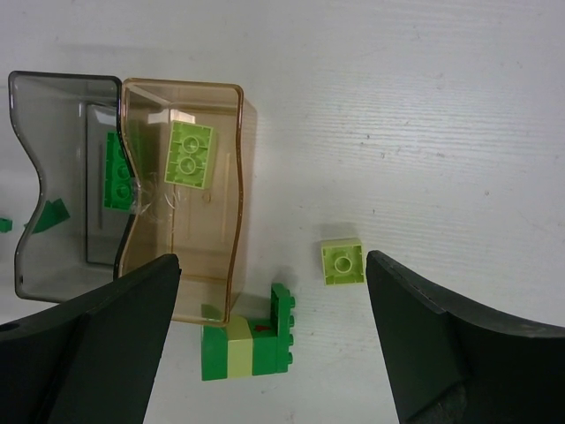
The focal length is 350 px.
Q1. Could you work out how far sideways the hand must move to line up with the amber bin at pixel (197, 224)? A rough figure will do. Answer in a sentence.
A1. It's 68 mm to the left.

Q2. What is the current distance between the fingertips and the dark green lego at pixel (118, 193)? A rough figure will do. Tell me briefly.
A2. About 193 mm.

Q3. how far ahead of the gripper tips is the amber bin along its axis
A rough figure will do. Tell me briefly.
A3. Approx. 103 mm.

